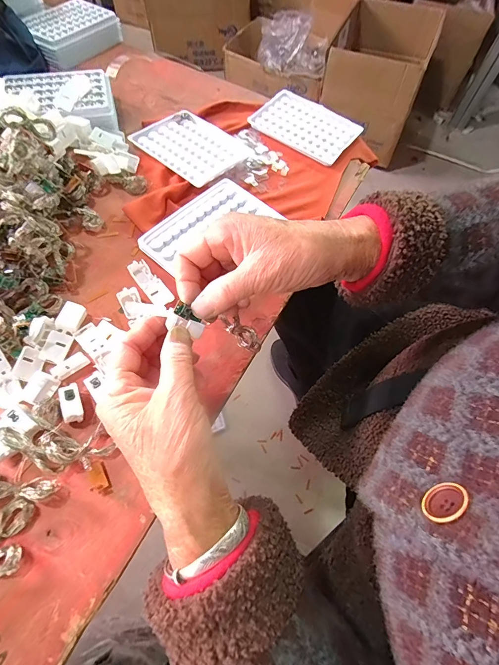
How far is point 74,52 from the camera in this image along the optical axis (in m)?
0.503

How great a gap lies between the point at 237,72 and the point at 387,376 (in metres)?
1.291

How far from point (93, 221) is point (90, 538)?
0.290 metres

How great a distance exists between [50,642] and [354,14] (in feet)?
4.913

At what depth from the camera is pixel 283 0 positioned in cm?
126.2

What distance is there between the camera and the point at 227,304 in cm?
23.5

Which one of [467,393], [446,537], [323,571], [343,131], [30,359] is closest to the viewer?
[446,537]

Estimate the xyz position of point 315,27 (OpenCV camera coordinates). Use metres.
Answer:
(0.229, -1.058, 1.202)

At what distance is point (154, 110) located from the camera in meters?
0.474

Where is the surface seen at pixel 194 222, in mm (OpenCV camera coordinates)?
(-58, -115, 362)

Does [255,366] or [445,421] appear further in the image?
[255,366]

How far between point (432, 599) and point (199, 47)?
172.5 centimetres

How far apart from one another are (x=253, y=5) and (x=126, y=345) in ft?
5.495

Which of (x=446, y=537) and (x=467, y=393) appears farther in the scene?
(x=467, y=393)

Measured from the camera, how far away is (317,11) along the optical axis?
3.834 feet

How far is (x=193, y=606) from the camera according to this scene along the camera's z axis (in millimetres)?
175

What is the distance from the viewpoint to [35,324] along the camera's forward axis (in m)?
0.297

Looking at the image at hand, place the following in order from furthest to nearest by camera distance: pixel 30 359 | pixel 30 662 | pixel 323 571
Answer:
pixel 323 571 → pixel 30 359 → pixel 30 662

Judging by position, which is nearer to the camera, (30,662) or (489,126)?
(30,662)

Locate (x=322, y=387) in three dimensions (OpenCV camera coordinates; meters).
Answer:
(0.089, 0.067, 0.427)

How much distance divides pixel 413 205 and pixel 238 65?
1259 mm

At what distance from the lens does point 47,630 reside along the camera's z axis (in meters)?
0.221

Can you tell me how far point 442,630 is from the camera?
0.157 metres
